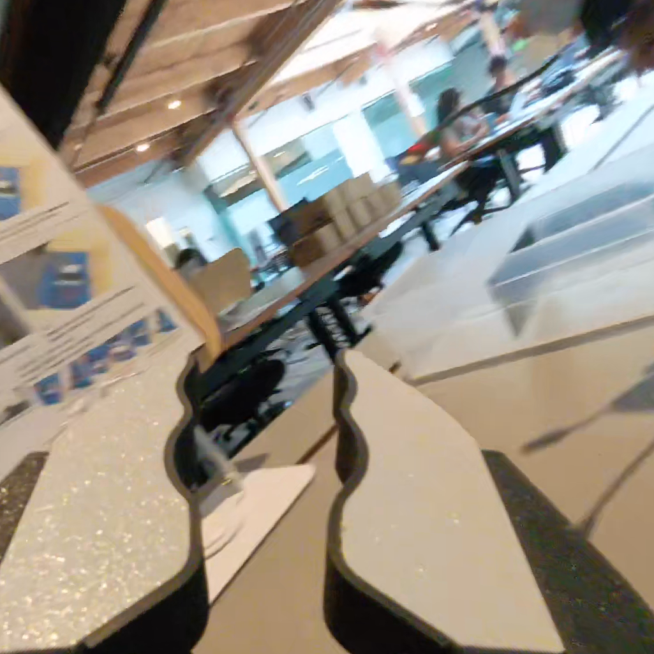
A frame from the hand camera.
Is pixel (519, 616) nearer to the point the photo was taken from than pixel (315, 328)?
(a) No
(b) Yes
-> (b)
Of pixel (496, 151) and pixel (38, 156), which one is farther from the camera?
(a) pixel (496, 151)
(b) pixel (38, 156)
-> (a)
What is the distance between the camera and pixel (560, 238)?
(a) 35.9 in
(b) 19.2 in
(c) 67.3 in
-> (b)
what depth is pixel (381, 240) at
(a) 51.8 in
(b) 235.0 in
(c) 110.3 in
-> (c)
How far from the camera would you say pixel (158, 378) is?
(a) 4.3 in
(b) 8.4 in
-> (a)
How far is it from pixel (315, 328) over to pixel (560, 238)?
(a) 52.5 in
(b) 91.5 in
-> (b)
